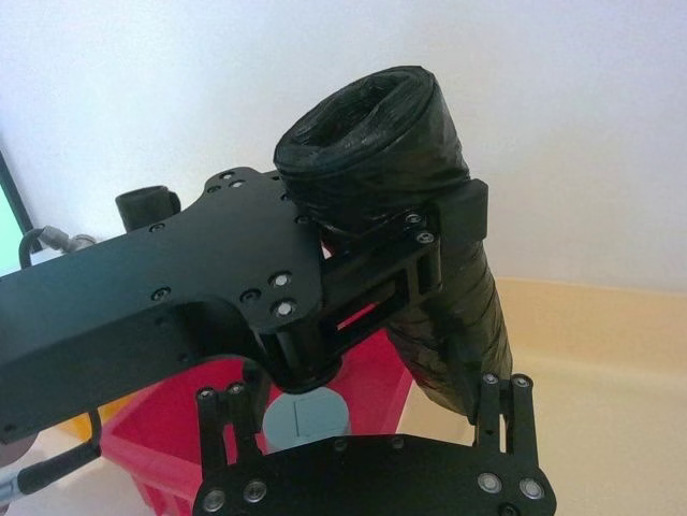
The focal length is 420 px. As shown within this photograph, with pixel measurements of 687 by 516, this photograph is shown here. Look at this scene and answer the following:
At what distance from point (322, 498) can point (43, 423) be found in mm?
74

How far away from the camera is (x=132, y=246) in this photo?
0.124 m

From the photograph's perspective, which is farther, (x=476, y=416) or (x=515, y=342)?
(x=515, y=342)

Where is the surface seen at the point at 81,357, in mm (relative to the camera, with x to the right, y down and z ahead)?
(-64, 24, 101)

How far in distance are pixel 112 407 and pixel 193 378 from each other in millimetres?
58

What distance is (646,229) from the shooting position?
37.7 centimetres

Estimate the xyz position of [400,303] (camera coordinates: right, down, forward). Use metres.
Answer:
(0.017, 0.014, 0.126)

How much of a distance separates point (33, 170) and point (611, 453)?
0.912 metres

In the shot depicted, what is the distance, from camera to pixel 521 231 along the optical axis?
423 mm

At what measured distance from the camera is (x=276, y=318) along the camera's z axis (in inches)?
3.71

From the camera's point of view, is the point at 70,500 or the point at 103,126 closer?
the point at 70,500

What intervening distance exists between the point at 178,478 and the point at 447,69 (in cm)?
37.6

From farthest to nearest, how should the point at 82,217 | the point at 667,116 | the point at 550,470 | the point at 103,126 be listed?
the point at 82,217 → the point at 103,126 → the point at 667,116 → the point at 550,470

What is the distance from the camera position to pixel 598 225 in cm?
39.3

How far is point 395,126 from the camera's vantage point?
0.103 m

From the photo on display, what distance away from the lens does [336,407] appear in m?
0.244

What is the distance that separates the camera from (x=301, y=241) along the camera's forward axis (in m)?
0.114

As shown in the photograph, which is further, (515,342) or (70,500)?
(515,342)

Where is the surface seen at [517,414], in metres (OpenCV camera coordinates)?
(0.057, 0.052, 0.139)

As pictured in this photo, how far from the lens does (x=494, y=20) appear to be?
1.143ft

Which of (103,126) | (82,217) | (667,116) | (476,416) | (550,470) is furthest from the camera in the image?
(82,217)

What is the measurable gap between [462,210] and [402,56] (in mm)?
318
